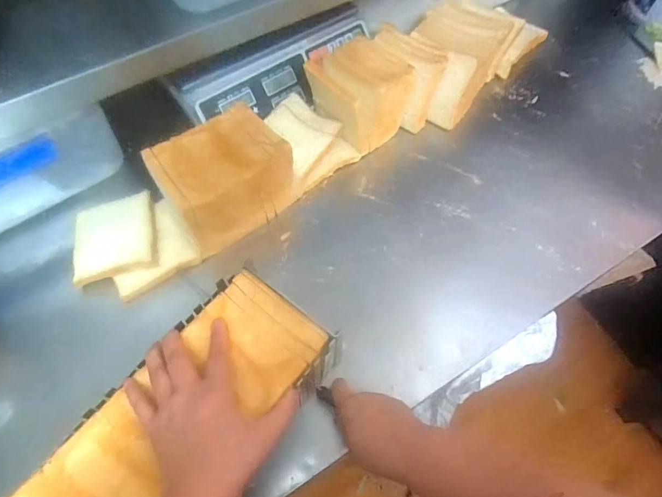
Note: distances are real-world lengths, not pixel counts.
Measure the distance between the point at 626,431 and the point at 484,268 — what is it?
3.528 feet

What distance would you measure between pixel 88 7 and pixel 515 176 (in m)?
0.650

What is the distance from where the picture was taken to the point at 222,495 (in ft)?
1.017

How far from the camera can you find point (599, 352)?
1.307 meters

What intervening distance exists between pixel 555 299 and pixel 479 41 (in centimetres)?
39.8

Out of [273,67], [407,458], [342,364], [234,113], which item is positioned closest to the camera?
[407,458]

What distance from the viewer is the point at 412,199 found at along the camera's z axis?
2.088 feet

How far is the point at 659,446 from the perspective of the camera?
1.229 m

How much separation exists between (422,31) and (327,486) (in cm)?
109.8

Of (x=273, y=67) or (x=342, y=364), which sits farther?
(x=273, y=67)

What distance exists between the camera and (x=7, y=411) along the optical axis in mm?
516

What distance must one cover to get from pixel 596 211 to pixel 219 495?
607mm

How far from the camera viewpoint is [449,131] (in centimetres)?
70.8

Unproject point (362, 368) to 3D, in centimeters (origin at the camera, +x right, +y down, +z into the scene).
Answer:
(3.8, 14.5, 51.1)

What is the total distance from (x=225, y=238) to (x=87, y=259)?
0.183m

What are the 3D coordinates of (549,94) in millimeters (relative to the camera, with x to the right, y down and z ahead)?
(380, -267, 746)

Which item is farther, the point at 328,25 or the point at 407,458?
the point at 328,25

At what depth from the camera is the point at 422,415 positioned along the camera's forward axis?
31.29 inches

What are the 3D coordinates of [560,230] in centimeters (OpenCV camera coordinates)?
(32.5, -2.6, 60.9)

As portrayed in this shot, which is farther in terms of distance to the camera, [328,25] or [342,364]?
[328,25]

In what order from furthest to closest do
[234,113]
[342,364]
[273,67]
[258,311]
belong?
[273,67]
[234,113]
[342,364]
[258,311]

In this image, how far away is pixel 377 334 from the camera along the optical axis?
534mm

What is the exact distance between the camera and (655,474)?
1206 mm
